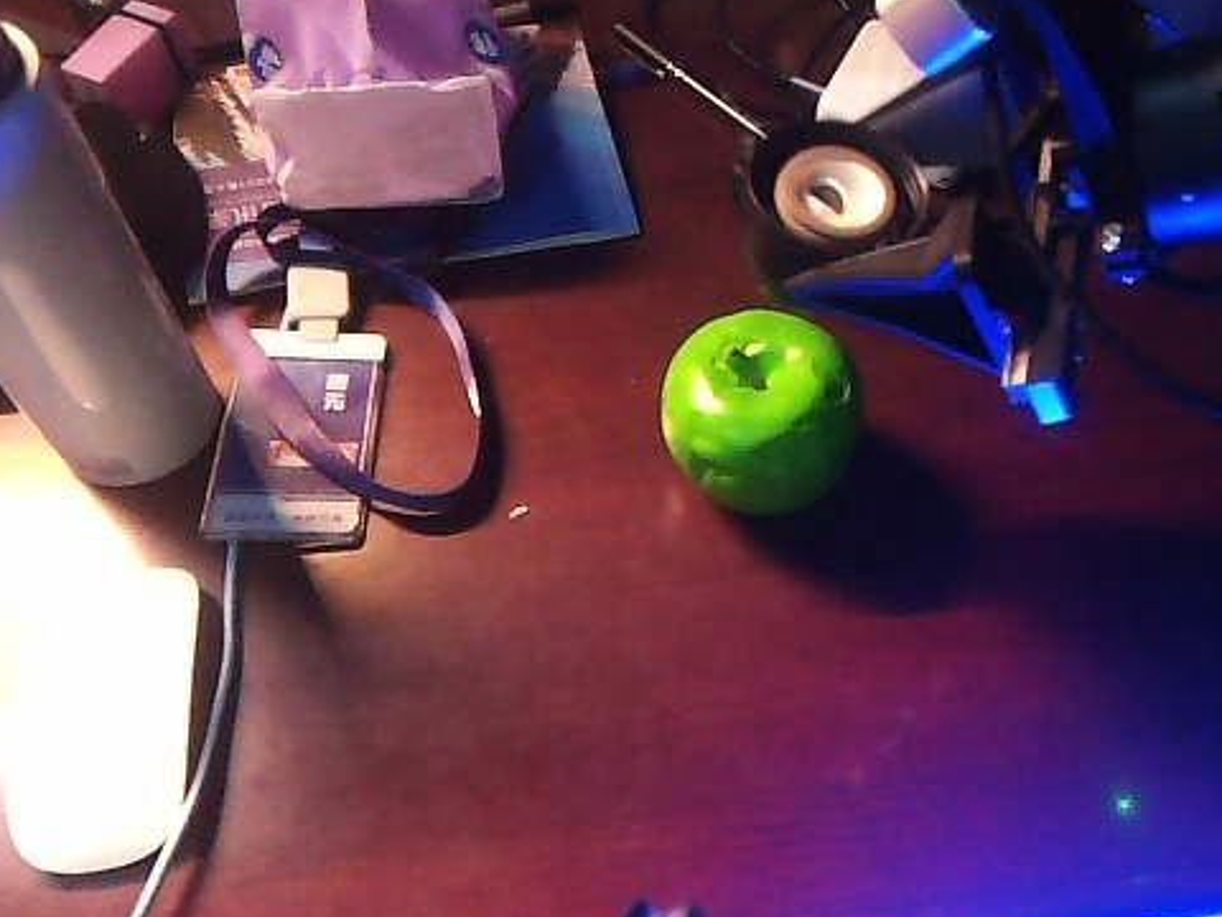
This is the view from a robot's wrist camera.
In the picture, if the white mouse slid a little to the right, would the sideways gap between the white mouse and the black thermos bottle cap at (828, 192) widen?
No.
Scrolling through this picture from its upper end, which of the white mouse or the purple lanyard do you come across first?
The purple lanyard.
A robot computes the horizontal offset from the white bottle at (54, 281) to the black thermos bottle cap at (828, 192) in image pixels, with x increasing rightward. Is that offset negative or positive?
Positive.
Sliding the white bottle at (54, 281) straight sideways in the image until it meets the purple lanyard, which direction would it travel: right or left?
Right.
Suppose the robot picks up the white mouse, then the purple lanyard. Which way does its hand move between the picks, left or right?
Right.
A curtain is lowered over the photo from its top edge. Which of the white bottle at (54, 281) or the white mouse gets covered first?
The white bottle.
